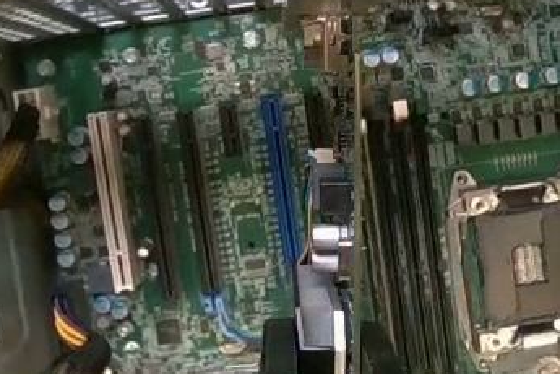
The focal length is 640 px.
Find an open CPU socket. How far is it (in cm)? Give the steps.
Location: (531, 265)
Edge pixels: (517, 184), (539, 350)
Size in the image = √((539 − 517)² + (350 − 184)²) = 167 px
Actual size ≈ 8.2 cm
Depth = focal length × actual size / size in the image = 640 × 8.2 / 167 = 31.4 cm
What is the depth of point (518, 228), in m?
0.313
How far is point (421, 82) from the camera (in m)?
0.312
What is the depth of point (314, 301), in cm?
14.1
